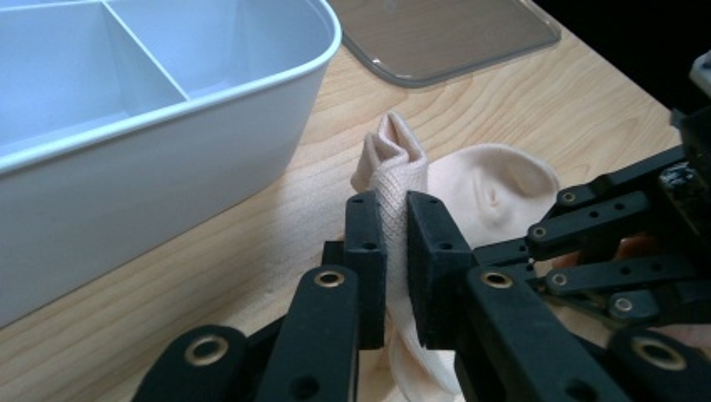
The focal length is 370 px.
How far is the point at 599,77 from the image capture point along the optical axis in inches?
16.03

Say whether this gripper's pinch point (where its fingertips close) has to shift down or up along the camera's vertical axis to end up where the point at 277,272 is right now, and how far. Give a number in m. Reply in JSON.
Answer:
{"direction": "down", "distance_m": 0.023}

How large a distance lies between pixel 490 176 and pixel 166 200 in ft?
0.493

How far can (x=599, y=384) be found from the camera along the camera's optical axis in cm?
4.4

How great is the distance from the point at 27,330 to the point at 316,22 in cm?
14.9

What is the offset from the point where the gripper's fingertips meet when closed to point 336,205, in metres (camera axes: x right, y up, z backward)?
(-0.020, 0.006, -0.075)

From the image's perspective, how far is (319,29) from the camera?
0.143 meters

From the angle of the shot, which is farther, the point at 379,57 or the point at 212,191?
the point at 379,57

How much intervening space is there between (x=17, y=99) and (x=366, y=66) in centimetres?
19.5

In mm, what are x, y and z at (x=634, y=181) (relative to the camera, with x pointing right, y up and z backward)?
(119, 8, -154)

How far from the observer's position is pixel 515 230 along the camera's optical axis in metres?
0.185

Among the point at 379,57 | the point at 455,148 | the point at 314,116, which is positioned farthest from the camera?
the point at 379,57

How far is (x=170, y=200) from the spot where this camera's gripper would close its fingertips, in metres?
0.073

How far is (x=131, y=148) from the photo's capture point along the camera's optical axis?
0.290 feet

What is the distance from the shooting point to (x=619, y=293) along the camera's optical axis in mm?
137

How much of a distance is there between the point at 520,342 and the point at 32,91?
0.595ft

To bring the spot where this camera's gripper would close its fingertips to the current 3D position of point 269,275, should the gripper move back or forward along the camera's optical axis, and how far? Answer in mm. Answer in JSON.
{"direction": "forward", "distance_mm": 43}

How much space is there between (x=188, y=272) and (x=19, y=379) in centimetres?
5.7

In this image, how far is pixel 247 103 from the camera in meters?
0.106

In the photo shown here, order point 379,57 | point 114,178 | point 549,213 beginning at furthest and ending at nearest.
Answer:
1. point 379,57
2. point 549,213
3. point 114,178

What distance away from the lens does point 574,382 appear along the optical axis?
4.5 cm

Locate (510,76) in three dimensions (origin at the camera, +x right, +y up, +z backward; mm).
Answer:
(142, 116, -334)

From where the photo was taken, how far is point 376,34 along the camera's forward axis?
29.0 cm

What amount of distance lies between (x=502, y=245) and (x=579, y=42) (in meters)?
0.413

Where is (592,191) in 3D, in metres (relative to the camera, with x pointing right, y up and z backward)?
(0.105, 0.004, -0.161)

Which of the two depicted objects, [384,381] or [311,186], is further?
[311,186]

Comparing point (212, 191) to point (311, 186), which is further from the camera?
point (311, 186)
